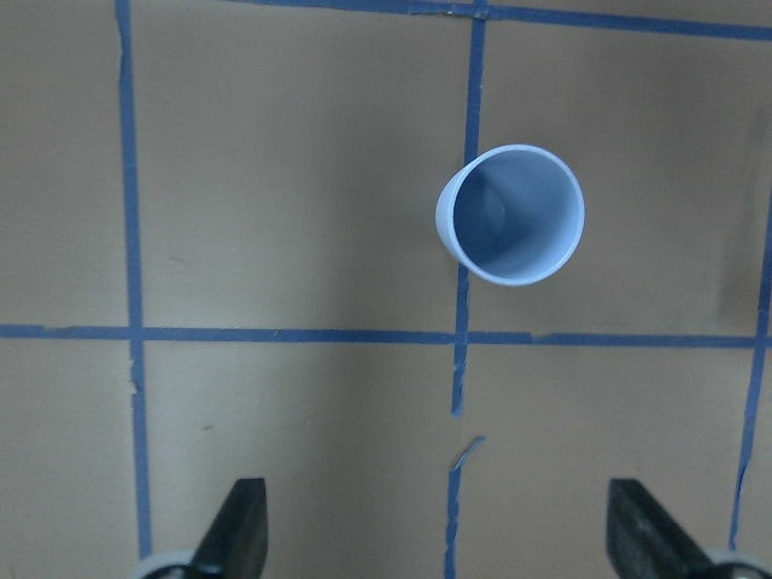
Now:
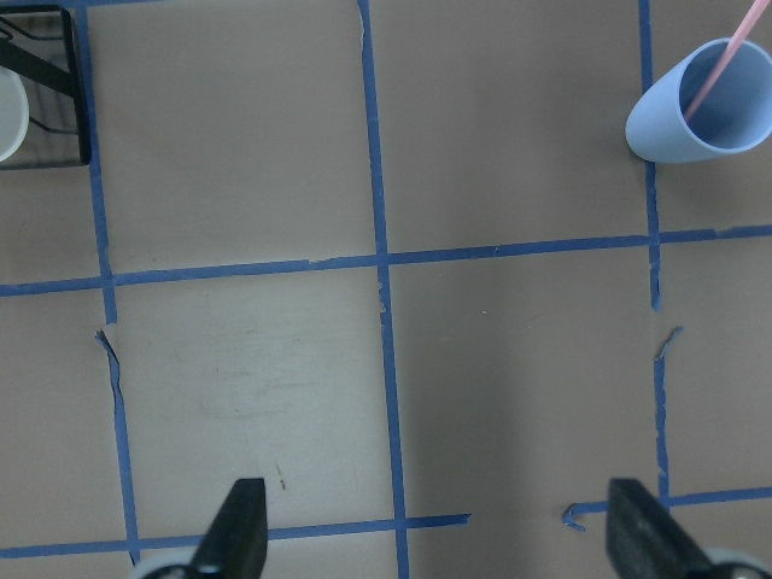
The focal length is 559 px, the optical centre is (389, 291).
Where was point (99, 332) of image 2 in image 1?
out of view
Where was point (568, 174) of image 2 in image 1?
[368, 254]
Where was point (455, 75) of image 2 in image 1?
[237, 121]
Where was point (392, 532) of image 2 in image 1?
out of view
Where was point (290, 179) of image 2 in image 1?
[22, 227]
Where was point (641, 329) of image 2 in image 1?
[436, 436]
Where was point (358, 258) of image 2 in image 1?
[106, 329]
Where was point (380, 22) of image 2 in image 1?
[146, 43]
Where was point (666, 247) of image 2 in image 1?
[474, 348]
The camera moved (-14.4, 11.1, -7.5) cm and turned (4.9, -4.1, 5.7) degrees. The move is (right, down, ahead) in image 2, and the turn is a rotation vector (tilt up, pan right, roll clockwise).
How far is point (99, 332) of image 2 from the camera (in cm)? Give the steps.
Same point in image 1: out of view, so can't triangulate
Depth ≈ 49.1 cm
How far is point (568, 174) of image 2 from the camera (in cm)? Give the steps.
Same point in image 1: (368, 254)
Lens distortion: small
With the camera's turn undone = (368, 254) rotated by (-4.9, 4.1, -5.7) degrees = (407, 302)
Disparity in x = 407 - 568 = -161 px
Pixels from centre = 407 - 389 = 18 px
Depth = (focal length * move right - pixels from centre * move ahead) / disparity = (559 * (-14.4) - 18 * (-7.5)) / (-161) = (-8049.6 - (-135)) / (-161) = -7914.6 / (-161) = 49.2 cm
